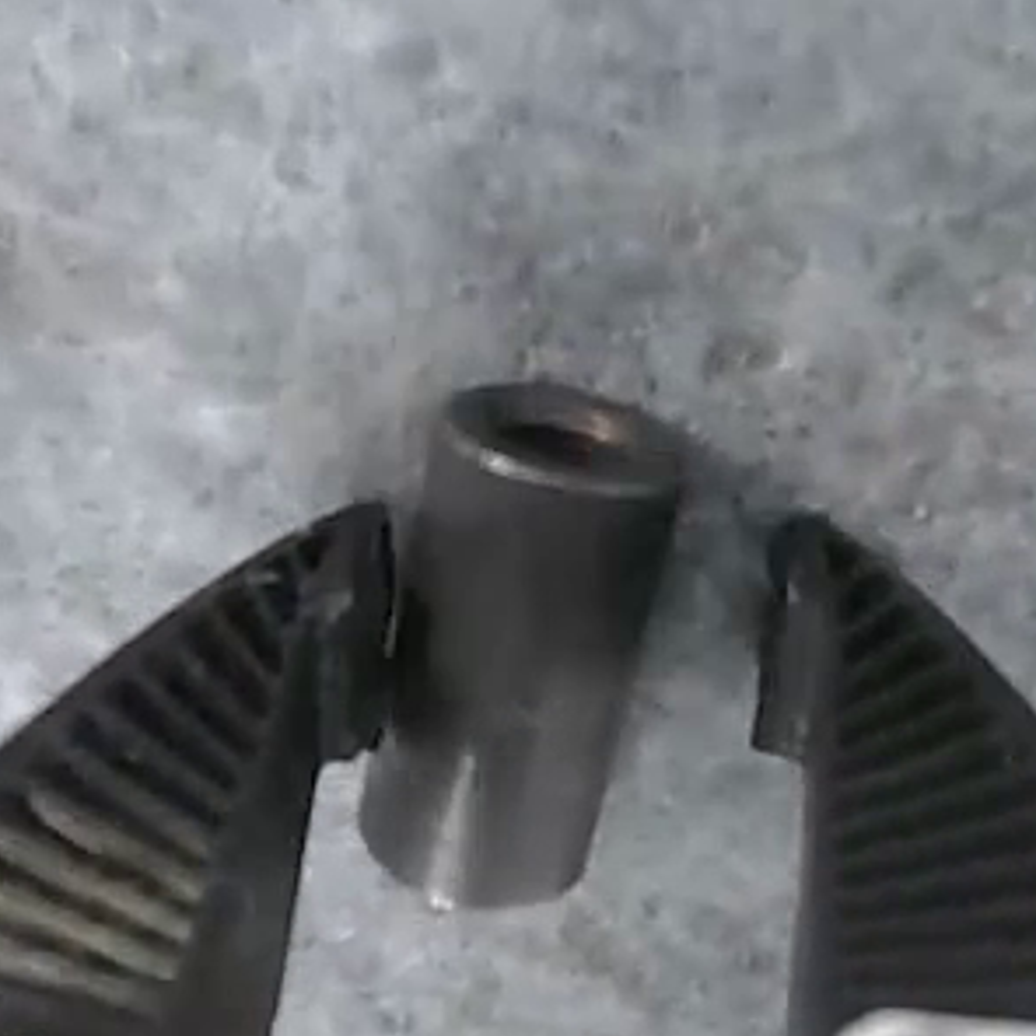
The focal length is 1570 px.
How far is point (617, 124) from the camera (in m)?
0.112
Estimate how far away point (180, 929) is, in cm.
8.3
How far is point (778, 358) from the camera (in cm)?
11.7
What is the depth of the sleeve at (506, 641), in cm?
11.3
